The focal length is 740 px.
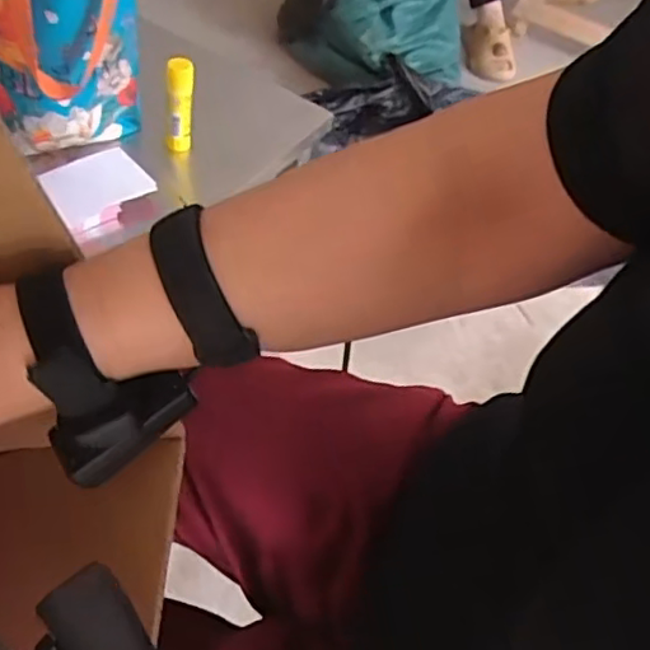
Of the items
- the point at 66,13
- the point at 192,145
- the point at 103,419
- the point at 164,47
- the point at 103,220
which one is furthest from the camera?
the point at 164,47

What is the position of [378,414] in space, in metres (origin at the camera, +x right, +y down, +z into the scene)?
(0.036, 0.063, 0.532)

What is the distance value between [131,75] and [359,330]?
67.8 centimetres

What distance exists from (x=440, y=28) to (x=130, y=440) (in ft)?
6.05

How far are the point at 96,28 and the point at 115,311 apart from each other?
587 millimetres

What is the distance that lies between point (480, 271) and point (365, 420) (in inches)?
9.01

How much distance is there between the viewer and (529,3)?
7.810 feet

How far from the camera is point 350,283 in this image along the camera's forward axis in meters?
0.31

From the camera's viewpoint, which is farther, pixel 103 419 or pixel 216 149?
pixel 216 149

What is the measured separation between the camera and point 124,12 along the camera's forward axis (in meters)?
0.79

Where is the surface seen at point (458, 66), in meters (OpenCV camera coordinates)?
(0.341, -0.674, 1.990)

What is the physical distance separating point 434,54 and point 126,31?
51.37 inches

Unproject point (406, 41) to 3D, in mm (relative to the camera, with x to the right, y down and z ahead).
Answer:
(202, -724, 1930)

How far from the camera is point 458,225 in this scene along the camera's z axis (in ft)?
1.00

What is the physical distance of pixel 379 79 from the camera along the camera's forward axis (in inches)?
71.52

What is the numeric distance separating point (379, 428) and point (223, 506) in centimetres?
12.2

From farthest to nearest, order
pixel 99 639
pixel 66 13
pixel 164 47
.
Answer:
pixel 164 47
pixel 66 13
pixel 99 639

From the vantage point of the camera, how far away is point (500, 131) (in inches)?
11.54

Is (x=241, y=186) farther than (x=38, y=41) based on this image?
Yes

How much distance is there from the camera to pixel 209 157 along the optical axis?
0.95m

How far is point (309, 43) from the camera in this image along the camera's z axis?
2.00 metres

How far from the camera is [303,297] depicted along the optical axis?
31.2 cm

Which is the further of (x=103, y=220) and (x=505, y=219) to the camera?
(x=103, y=220)
